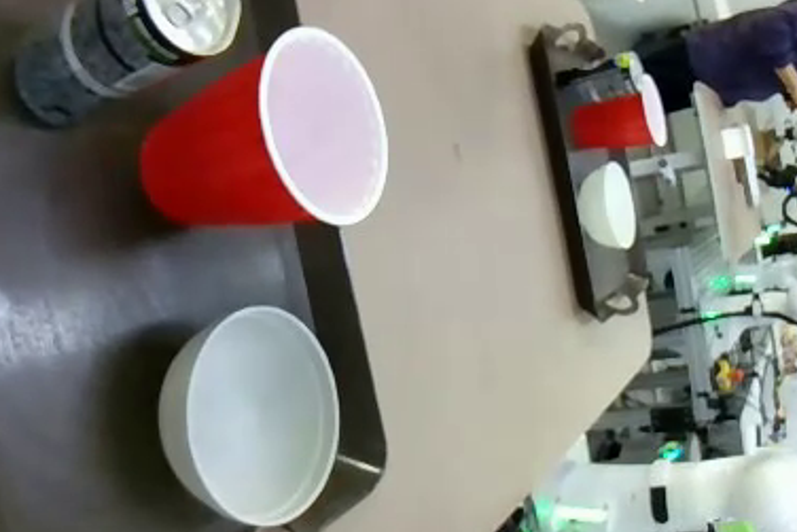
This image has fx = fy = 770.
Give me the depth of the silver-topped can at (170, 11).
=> It's about 11 inches away.
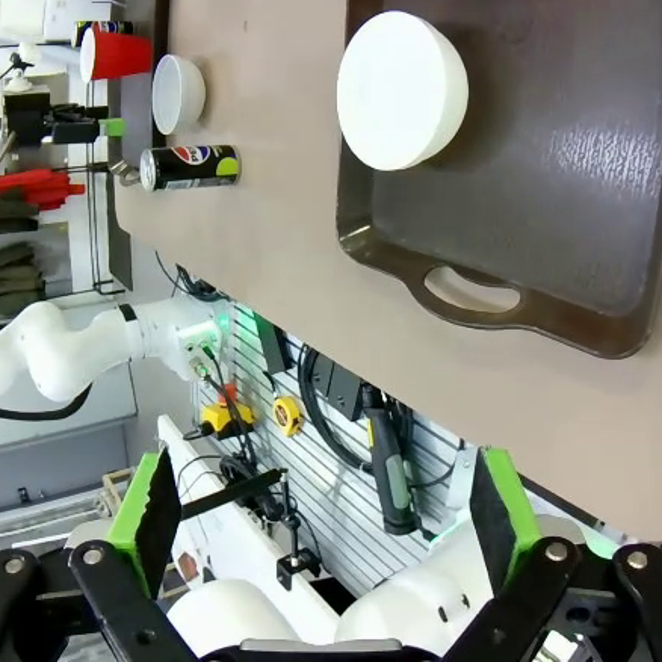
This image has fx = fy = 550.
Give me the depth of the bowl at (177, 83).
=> It's about 28 inches away.
